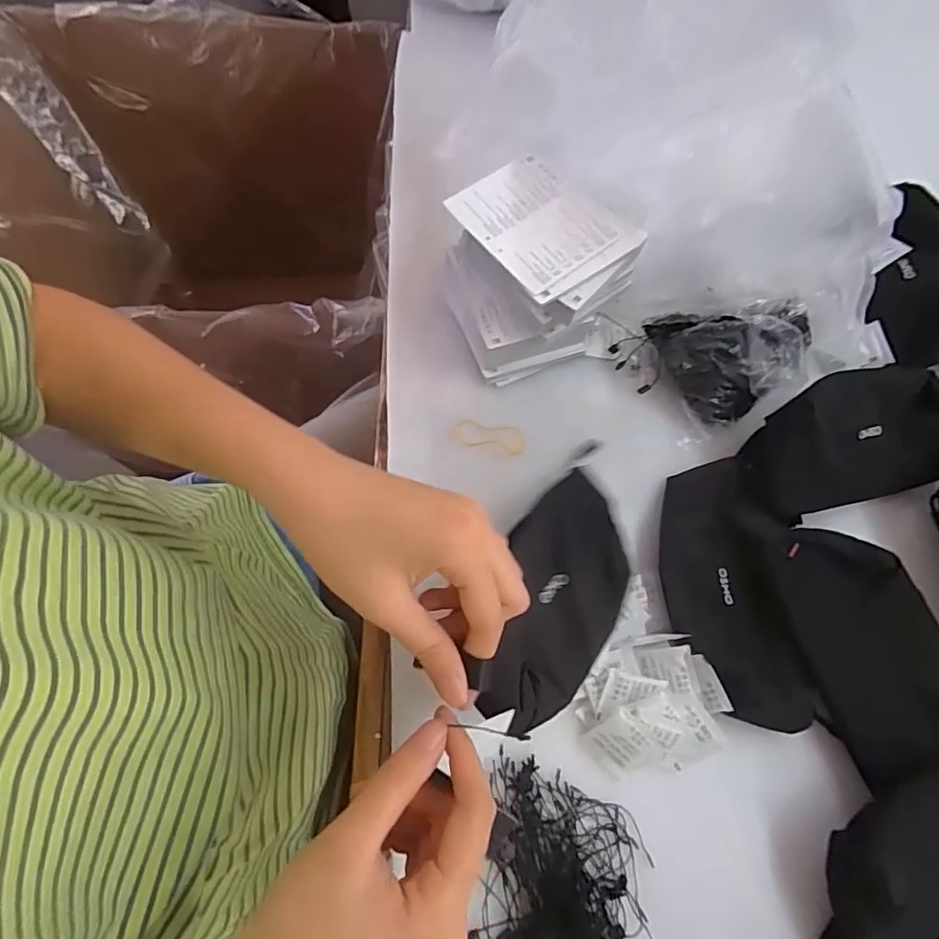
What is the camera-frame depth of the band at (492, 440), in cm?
44.5
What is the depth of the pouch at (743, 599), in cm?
39.5
